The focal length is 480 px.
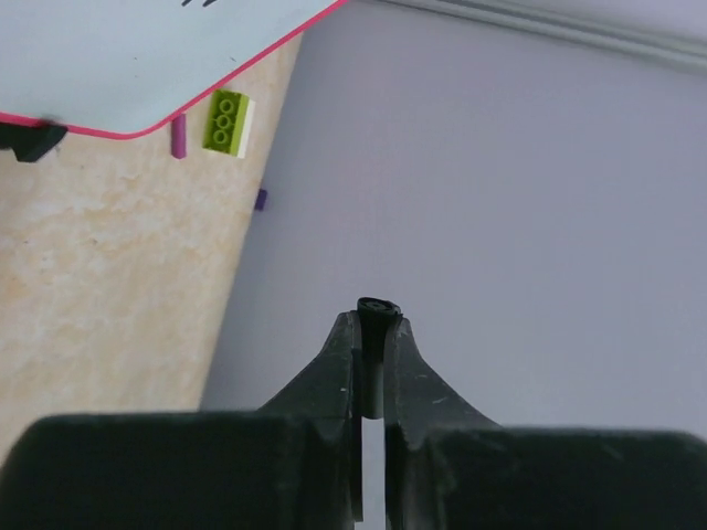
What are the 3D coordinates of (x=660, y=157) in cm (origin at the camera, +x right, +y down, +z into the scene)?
(45.8, -16.1, 68.9)

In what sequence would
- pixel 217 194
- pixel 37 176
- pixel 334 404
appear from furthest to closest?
pixel 217 194
pixel 37 176
pixel 334 404

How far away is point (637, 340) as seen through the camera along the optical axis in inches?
26.91

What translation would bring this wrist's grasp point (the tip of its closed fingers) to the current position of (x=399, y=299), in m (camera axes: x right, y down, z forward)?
(0.064, 0.034, 0.580)

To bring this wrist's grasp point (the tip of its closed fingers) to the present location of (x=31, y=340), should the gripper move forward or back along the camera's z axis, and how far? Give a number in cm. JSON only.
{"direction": "forward", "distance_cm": 19.5}

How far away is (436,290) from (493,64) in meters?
0.359

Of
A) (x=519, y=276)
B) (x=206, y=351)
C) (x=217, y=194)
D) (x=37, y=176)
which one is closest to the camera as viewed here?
(x=37, y=176)

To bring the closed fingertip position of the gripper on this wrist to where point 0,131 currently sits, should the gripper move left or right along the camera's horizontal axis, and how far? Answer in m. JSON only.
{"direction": "left", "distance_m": 0.205}

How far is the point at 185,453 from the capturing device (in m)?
0.033

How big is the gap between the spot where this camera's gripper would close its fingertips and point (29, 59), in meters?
0.203

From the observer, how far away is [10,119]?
255mm

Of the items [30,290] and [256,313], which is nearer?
[30,290]

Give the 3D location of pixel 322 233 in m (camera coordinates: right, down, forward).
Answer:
(-0.048, -0.049, 0.748)

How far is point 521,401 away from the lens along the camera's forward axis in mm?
701

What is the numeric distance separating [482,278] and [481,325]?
7.0 cm

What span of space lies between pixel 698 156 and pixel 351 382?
0.799m

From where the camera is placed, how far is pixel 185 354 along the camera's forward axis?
1.960 feet

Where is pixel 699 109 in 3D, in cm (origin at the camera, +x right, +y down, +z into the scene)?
(51.7, -23.2, 68.5)

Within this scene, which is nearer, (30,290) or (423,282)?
(30,290)

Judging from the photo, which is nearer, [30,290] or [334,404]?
[334,404]

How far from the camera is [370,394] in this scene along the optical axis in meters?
0.131

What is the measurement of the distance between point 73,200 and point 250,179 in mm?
319

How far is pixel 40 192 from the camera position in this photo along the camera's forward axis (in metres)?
0.318

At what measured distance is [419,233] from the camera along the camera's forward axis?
2.391ft

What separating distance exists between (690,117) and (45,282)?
0.831 metres

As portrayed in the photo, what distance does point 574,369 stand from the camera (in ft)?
2.274

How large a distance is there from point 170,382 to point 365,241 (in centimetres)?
33.7
